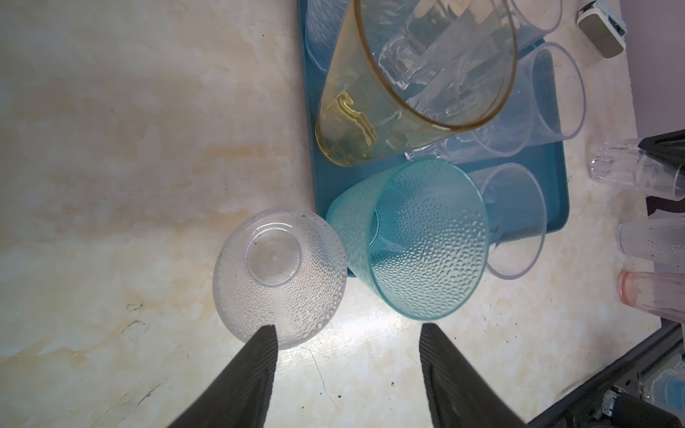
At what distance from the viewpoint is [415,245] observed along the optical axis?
185mm

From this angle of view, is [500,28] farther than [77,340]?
No

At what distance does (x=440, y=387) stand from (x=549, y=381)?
39.9cm

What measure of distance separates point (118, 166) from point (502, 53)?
244 mm

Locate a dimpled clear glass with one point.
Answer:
(279,275)

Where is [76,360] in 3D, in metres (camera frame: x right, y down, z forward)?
(-0.173, 0.094, 0.154)

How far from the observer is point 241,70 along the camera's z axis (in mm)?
202

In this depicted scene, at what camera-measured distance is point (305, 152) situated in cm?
21.9

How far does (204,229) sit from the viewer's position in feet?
0.608

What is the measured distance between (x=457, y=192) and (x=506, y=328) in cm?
26.4

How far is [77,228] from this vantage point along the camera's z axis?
15.8 cm

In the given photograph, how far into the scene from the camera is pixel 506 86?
0.110 meters

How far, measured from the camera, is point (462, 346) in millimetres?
279

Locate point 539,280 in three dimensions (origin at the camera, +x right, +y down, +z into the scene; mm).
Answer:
(275, 101, 339)

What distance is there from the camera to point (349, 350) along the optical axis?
225 millimetres

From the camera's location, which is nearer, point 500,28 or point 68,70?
point 500,28

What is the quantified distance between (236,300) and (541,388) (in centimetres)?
42.4

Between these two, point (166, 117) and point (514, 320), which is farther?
point (514, 320)
